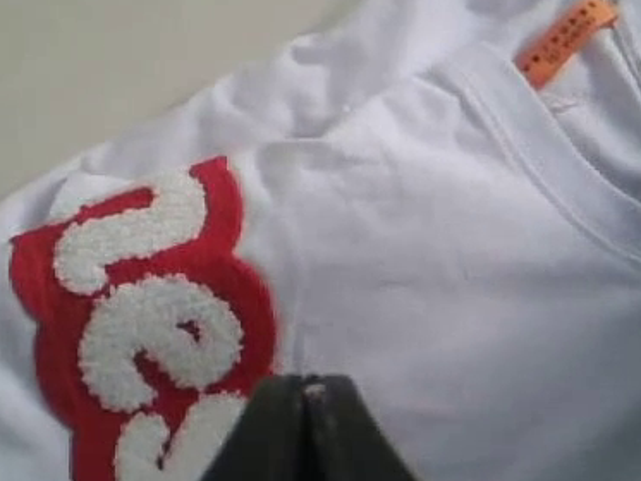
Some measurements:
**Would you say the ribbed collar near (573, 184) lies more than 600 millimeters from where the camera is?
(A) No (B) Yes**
A

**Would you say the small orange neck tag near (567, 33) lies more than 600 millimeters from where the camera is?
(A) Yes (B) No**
B

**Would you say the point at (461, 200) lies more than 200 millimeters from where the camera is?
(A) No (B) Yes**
B

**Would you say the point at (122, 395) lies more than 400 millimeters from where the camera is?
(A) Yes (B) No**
B

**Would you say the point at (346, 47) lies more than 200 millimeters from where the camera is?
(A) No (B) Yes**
B

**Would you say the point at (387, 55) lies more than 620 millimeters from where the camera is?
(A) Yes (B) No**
B

